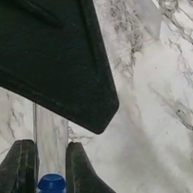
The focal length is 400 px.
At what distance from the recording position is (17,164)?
11.5 centimetres

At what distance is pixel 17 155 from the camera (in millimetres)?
123

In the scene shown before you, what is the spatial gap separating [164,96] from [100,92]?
243mm

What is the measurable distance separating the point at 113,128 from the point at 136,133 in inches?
0.80

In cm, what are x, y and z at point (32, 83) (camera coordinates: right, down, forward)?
(-1.9, -0.4, 12.0)

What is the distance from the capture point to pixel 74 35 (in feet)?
0.392

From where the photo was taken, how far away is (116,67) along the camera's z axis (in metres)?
0.380

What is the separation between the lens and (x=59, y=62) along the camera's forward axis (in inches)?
4.75

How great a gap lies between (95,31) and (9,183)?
51 mm

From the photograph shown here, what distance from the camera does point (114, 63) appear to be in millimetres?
382

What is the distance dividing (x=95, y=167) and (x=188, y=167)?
7.6cm

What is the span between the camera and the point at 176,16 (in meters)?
0.400

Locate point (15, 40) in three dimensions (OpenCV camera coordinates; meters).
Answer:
(-0.024, -0.016, 0.115)

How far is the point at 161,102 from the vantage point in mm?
361

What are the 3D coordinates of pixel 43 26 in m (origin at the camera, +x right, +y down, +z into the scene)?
(-0.016, -0.020, 0.116)

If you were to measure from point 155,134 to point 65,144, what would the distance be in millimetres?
78

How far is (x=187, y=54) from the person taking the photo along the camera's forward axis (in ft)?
1.246
